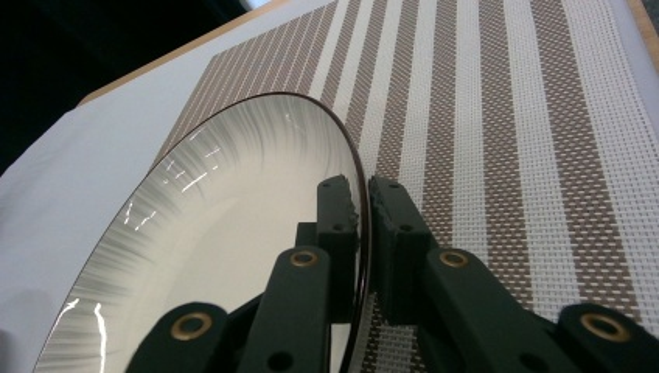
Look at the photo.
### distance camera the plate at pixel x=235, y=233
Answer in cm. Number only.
18

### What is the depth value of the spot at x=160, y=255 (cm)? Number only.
19

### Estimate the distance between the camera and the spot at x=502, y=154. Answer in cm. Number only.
13

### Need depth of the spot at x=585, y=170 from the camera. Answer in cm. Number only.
11

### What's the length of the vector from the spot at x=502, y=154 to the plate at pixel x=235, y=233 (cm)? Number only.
13

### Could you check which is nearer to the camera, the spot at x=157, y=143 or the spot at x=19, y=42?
spot at x=157, y=143

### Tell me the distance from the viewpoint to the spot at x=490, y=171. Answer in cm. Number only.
13

